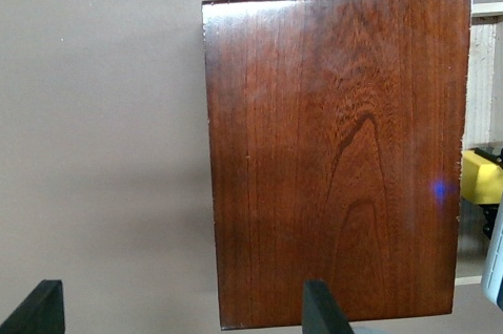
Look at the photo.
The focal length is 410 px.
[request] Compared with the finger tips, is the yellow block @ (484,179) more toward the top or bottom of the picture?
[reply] top
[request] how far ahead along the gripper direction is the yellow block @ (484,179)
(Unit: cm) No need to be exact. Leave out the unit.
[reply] 27
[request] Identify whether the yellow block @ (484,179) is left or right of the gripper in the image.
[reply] right
